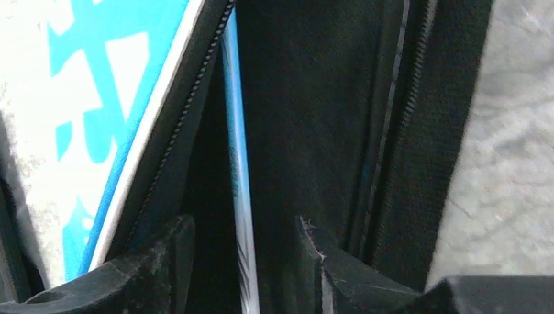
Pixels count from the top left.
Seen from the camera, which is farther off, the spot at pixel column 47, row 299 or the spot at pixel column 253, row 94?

the spot at pixel column 253, row 94

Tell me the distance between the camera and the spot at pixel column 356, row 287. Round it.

about 8 cm

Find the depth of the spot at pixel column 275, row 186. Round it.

about 17 cm

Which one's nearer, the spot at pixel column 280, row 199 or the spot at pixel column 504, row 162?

the spot at pixel column 504, row 162

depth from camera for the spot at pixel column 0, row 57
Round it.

about 28 cm

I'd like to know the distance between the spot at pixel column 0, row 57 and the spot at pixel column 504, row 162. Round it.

about 32 cm

